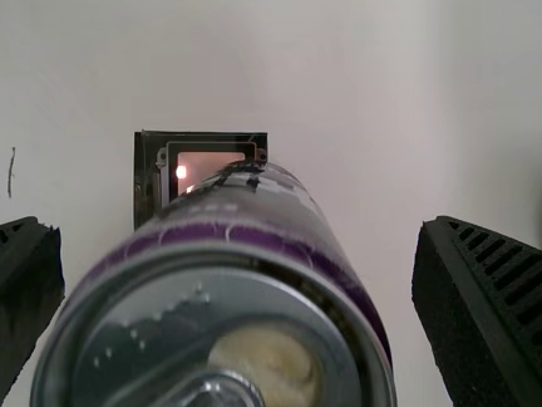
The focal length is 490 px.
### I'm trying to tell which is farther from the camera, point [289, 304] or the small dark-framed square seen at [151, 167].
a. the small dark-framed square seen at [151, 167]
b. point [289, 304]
a

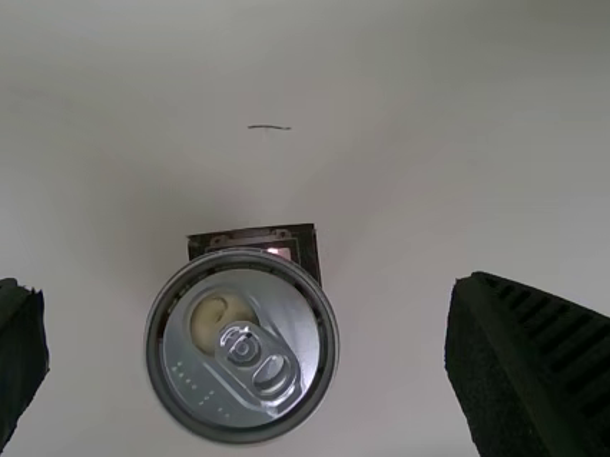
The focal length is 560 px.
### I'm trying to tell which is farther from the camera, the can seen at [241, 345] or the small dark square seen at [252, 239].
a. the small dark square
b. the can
a

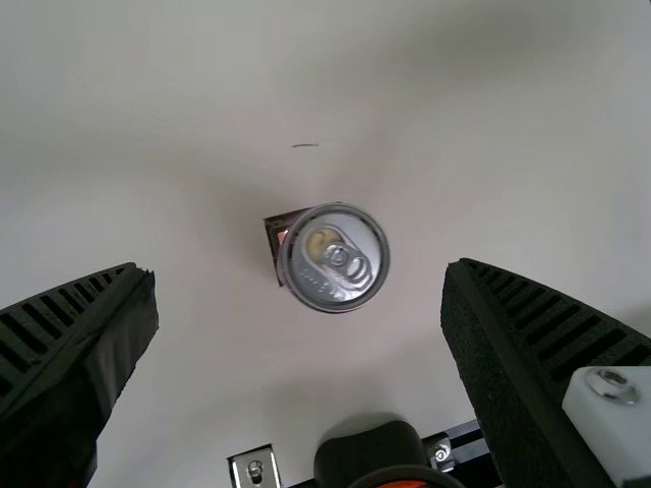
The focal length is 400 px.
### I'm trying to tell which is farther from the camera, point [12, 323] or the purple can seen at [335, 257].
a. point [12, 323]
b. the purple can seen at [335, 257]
b

